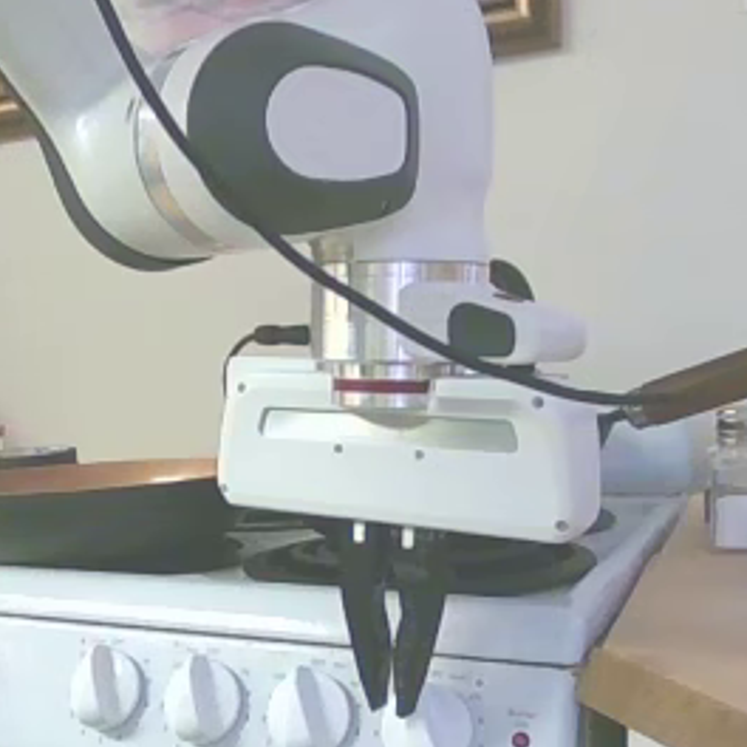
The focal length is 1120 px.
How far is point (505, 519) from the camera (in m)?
0.505
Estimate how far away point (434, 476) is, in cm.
52.4
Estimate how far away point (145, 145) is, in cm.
47.4
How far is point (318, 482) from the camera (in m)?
0.564
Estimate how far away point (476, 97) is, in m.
0.503
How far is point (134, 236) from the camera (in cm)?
52.6
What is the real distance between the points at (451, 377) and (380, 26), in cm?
15.5
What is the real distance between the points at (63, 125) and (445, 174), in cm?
18.1
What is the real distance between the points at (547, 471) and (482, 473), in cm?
3.1
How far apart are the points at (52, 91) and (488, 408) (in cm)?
25.0
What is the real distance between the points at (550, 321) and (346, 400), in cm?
10.8
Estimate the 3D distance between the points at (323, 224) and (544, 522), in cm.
16.2
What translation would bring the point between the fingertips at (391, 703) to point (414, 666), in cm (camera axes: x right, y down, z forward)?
0.9, -2.1, -1.3
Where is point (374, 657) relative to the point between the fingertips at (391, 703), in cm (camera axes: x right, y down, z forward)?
-1.0, -2.5, -0.9
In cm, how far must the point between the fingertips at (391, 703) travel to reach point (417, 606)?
5.9
